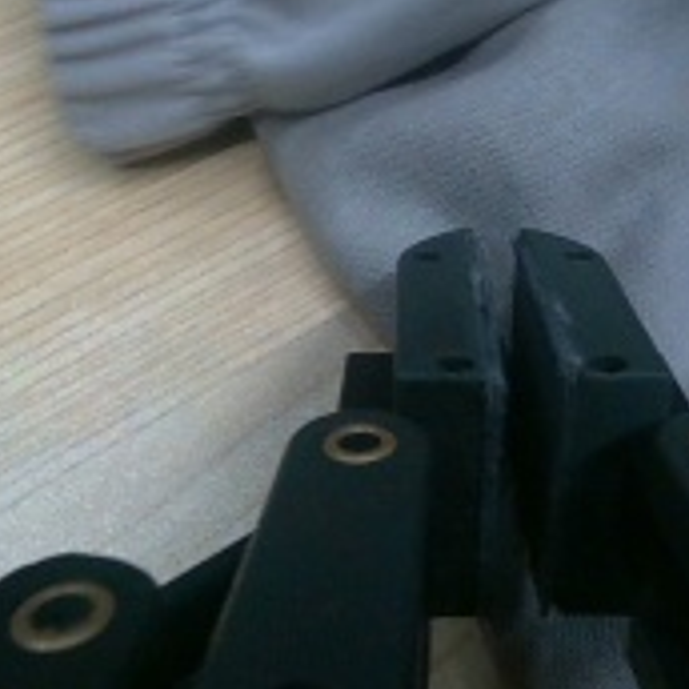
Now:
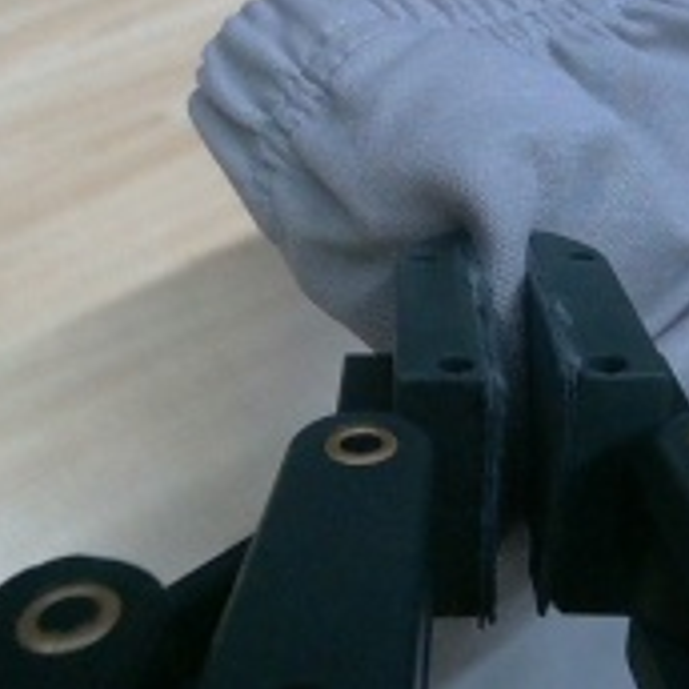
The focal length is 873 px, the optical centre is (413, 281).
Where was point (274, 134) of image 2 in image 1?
moved
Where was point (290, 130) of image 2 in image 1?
moved
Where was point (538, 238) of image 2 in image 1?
moved
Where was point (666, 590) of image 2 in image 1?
on the gripper
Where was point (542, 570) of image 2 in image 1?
on the gripper
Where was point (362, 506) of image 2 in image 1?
on the gripper
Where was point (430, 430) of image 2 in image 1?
on the gripper
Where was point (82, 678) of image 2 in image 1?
on the gripper
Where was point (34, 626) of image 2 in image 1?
on the gripper
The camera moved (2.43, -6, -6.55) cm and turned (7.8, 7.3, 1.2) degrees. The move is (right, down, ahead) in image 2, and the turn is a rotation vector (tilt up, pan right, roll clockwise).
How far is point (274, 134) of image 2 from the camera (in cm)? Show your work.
In image 1: it moved, so can't triangulate
Depth ≈ 12.4 cm
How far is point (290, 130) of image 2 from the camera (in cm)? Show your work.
In image 1: it moved, so can't triangulate
Depth ≈ 12.0 cm
